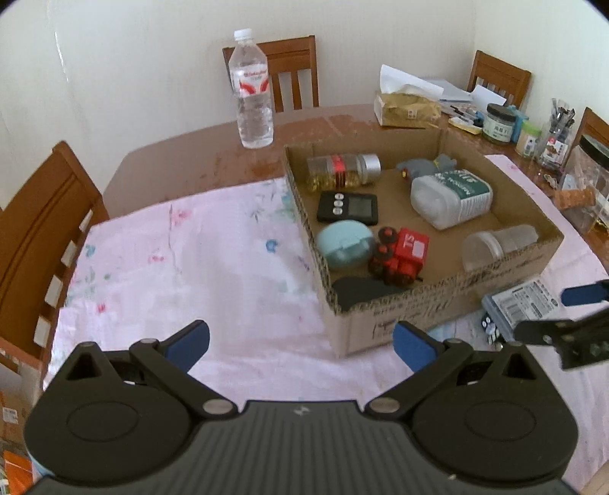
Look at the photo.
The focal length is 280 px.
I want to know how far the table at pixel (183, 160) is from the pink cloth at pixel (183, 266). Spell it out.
twenty-nine centimetres

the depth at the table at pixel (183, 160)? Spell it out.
forty-nine centimetres

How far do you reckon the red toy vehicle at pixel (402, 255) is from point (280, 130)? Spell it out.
forty-one centimetres

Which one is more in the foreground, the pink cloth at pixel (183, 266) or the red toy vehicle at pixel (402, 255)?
the red toy vehicle

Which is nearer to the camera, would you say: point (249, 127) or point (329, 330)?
point (329, 330)

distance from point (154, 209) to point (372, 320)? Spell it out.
thirty-four centimetres

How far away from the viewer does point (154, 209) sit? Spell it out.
thirty-seven centimetres

